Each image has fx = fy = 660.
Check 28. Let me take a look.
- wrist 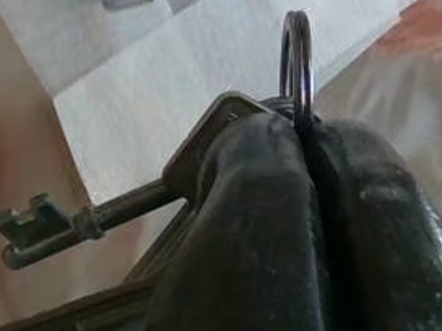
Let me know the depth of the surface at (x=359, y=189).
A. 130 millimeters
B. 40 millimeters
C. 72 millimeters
C.

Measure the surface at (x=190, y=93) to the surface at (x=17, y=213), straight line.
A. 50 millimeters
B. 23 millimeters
A.

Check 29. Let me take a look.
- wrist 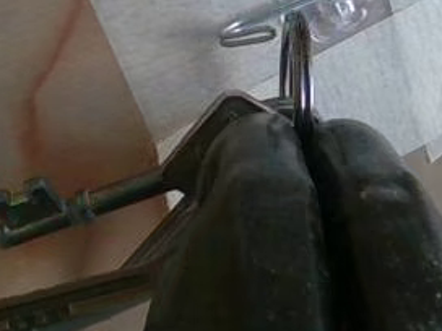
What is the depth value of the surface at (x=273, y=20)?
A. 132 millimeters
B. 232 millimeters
A.

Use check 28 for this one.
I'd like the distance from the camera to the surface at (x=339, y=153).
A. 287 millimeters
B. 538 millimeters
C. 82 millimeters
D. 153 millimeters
C.

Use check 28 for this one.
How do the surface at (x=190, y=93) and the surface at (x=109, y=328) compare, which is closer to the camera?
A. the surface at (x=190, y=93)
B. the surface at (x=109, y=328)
B.

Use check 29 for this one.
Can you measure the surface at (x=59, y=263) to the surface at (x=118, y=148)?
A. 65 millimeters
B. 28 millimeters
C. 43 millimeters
B.

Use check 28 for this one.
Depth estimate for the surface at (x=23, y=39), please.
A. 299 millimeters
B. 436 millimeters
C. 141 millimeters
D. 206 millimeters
C.

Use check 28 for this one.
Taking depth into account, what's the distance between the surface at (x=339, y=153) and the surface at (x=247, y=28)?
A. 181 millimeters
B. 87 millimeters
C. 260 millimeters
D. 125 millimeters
B.

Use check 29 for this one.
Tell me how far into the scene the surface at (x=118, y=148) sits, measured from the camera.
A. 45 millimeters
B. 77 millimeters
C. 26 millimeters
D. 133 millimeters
D.

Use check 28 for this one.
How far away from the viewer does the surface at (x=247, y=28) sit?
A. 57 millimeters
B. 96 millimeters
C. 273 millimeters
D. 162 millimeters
D.

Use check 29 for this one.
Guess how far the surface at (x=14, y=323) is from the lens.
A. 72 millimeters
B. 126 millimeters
B.

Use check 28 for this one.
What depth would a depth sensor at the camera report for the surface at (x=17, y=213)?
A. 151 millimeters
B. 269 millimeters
A.

